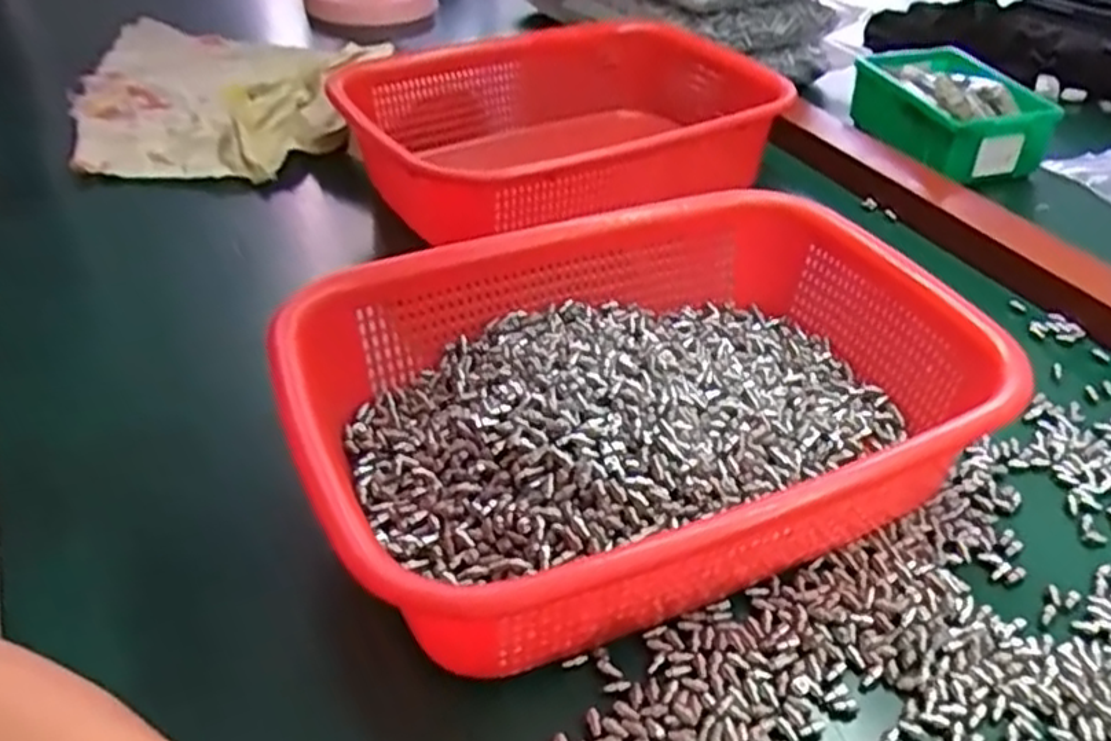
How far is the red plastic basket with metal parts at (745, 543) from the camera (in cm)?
38.2
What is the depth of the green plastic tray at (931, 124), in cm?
70.4
